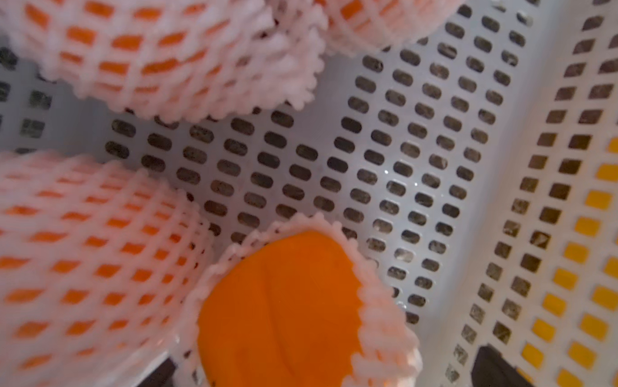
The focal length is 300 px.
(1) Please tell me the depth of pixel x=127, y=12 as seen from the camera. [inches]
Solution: 2.8 in
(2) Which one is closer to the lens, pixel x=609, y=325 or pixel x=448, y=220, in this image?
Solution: pixel x=609, y=325
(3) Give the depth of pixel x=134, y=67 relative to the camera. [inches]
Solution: 3.1 in
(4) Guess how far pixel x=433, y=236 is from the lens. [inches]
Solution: 6.1 in
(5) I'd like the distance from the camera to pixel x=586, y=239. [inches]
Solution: 4.1 in
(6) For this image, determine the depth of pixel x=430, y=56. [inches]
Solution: 5.7 in
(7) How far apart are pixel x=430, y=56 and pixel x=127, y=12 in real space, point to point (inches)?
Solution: 5.0 in
